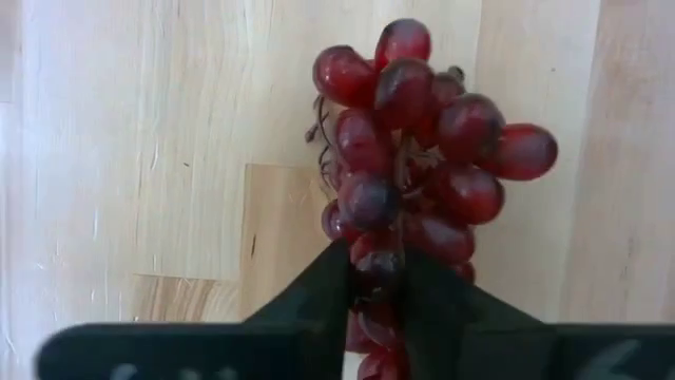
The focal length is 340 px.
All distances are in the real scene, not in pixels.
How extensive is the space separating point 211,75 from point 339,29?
52mm

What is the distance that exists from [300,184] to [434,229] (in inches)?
2.32

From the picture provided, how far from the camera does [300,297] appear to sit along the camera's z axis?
0.067 metres

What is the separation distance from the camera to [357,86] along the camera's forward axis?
0.316ft

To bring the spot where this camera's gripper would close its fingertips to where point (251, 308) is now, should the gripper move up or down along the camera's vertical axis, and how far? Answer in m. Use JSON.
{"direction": "down", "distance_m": 0.028}

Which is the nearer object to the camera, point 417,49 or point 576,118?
point 417,49

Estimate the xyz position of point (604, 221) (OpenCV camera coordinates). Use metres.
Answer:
(0.109, 0.012, 0.139)

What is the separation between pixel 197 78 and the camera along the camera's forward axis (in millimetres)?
130

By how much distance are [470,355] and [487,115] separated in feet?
0.201

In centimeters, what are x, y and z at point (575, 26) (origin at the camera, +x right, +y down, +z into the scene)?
(9.1, -6.4, 13.1)

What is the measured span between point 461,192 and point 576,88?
0.082 metres

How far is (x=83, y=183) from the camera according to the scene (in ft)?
0.436

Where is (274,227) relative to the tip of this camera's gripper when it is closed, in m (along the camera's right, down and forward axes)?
(-0.036, -0.005, 0.027)

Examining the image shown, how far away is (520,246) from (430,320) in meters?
0.088

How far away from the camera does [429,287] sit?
0.237ft

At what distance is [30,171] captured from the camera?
13.2cm

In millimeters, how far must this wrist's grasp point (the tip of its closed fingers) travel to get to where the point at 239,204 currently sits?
58

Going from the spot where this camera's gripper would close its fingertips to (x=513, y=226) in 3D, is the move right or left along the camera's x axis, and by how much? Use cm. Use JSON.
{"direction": "right", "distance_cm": 6.0}

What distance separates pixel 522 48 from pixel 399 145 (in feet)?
0.256

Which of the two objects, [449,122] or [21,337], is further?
[21,337]

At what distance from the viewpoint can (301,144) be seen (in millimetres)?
133

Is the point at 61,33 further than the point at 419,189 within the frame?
Yes

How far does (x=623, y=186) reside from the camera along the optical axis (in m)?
0.138

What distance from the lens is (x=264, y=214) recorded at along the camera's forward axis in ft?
0.445

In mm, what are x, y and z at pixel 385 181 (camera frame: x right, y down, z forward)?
(11, -3, 85)
